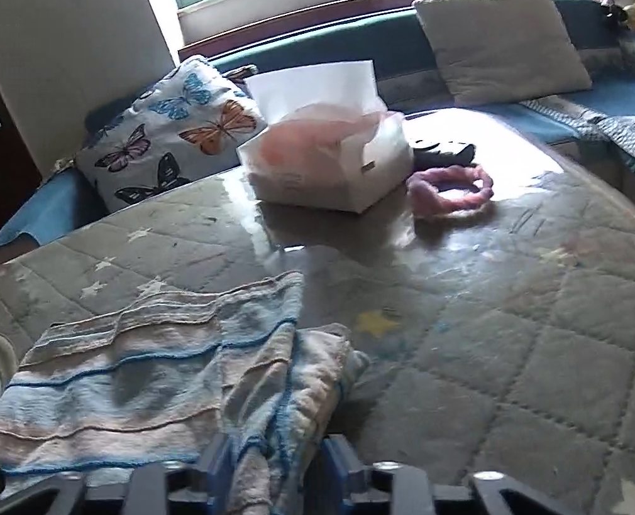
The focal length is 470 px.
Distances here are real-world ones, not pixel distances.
Operator: How far would I have to move to get from point (61, 187) to point (522, 428) in a straight line? Reply in plain English.
Robot: Straight-line distance, point (61, 187) to point (522, 428): 160.7 centimetres.
Operator: Report the depth value at point (500, 81). Reply in plain English.
Robot: The camera sees point (500, 81) at a depth of 159.3 centimetres.
Operator: How far do you reckon point (500, 81) is from point (122, 398)? Reply in plain English.
Robot: The Euclidean distance from point (500, 81) to point (122, 398) measures 176.8 centimetres.
Operator: distance from camera to point (630, 422)? Reply in plain English.
Robot: From the look of it, point (630, 422) is 15.1 centimetres from the camera.
Operator: Estimate how far from the lens point (522, 428) is. Reply in plain English.
Robot: Seen from the camera, point (522, 428) lies at a depth of 16.6 centimetres.
Operator: which one is more distant point (61, 187) or point (347, 26)
Reply in plain English.
Robot: Out of point (61, 187) and point (347, 26), the one further from the camera is point (347, 26).
Operator: need distance point (356, 124) to point (630, 422)
Reply in plain English.
Robot: The direct distance between point (356, 124) and point (630, 422) works out to 27.3 centimetres.
Operator: How far is point (356, 124) from me, looking through this camera? Reply in plain English.
Robot: From the lens, point (356, 124) is about 34.5 centimetres away.
